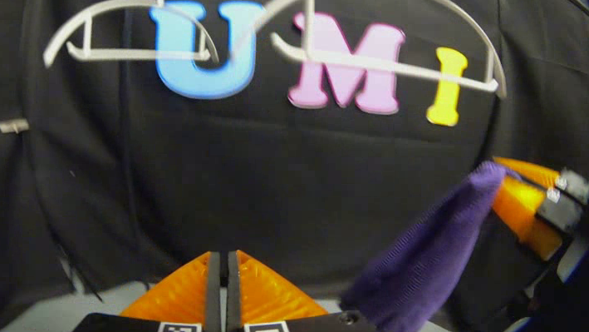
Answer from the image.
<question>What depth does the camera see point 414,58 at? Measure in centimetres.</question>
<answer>75.4 cm</answer>
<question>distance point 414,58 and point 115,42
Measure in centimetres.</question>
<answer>95.0 cm</answer>
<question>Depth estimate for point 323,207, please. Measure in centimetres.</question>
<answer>93.4 cm</answer>
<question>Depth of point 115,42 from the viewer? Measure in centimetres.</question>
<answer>57.0 cm</answer>
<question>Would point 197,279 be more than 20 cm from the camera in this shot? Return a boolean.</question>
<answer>False</answer>
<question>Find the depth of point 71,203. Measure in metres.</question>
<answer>0.772 m</answer>
